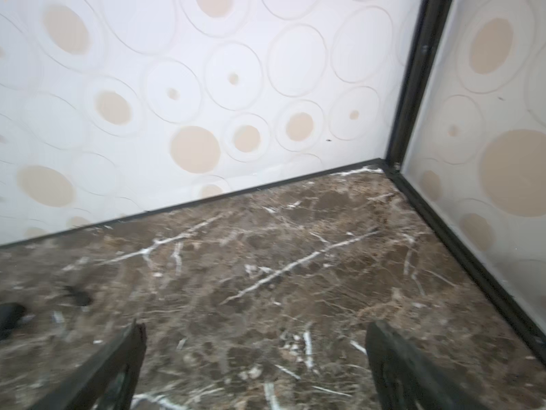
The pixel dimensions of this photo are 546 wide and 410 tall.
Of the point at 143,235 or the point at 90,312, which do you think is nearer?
the point at 90,312

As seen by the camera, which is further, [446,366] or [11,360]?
[11,360]

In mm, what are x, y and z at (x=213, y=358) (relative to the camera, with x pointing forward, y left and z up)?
(296, 78, -186)

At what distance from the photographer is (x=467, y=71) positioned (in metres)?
0.356

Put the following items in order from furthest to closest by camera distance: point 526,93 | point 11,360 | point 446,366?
point 11,360, point 526,93, point 446,366

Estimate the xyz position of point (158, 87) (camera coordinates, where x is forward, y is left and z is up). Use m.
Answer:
(0.384, 0.199, 0.192)

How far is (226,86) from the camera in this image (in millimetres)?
402

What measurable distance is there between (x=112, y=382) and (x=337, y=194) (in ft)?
1.423

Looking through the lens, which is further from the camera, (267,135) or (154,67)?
(267,135)

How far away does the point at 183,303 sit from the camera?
13.77 inches

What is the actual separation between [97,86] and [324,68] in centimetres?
39.2

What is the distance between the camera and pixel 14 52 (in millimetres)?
316

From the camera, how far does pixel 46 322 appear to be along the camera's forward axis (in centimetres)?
35.5

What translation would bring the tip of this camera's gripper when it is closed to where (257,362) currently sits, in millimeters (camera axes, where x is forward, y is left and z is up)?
(193, 12, -134)

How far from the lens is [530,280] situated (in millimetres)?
324

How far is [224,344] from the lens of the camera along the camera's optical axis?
0.305 metres

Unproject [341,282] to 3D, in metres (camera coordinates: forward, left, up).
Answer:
(0.344, -0.098, -0.104)

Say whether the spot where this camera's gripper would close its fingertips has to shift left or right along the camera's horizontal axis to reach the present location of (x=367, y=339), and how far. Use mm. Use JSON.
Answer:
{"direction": "right", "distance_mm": 47}

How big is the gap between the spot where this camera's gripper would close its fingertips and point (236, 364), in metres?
0.241

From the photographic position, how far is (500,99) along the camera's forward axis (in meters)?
0.319

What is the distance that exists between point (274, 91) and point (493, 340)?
1.448 feet

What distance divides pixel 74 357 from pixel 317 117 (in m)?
0.550

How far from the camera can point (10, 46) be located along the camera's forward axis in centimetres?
31.2

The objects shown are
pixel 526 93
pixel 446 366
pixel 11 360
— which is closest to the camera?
pixel 446 366

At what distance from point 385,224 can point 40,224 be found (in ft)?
2.484

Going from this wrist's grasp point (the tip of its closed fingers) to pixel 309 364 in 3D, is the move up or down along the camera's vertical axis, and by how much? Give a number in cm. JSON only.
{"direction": "down", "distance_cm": 12.9}

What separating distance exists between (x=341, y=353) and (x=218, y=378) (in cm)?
15.2
